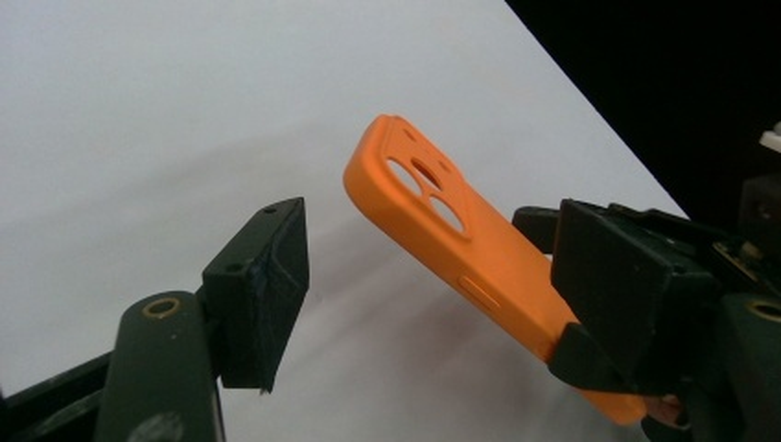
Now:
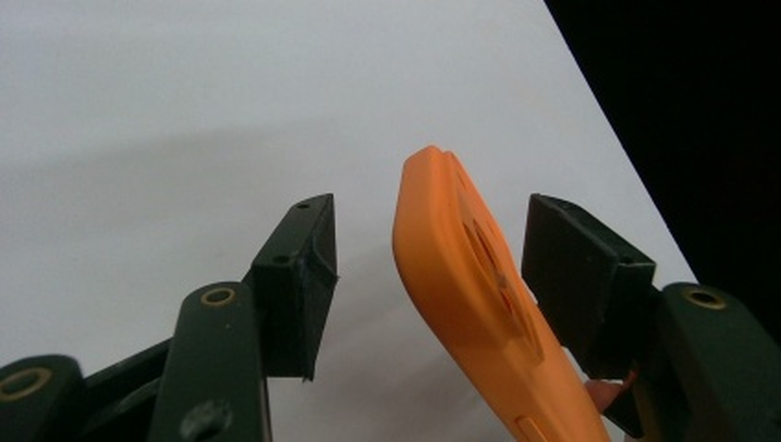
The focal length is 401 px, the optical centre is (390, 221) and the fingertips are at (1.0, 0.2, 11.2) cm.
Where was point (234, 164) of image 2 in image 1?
[228, 183]
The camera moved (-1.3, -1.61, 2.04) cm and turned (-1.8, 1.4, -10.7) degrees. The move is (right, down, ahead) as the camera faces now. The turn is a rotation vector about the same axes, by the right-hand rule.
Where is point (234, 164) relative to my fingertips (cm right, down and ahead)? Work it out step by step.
Match in image 1: (228, 183)
Lens distortion: small
Corrected for the turn = (228, 183) rotated by (1.8, -1.4, 10.7) degrees = (227, 139)
Shift in y = 139 - 164 = -25 px
Pixels from centre = 139 - 221 = -82 px
Depth = (focal length · move down - pixels from centre · move ahead) / shift = (401 · (-1.61) - (-82) · 2.04) / (-25) = (-645.61 - (-167.28)) / (-25) = -478.33 / (-25) = 19.1 cm
Right of the camera = (x - centre x) · depth / focal length = (234 - 390) · 19.1 / 401 = -7.4 cm
Down from the camera = (y - centre y) · depth / focal length = (164 - 221) · 19.1 / 401 = -2.7 cm
Offset = (right, down, depth) - fingertips = (-7.4, -2.7, 19.1) - (1.0, 0.2, 11.2) = (-8.4, -2.9, 7.9) cm
Between the fingers? no
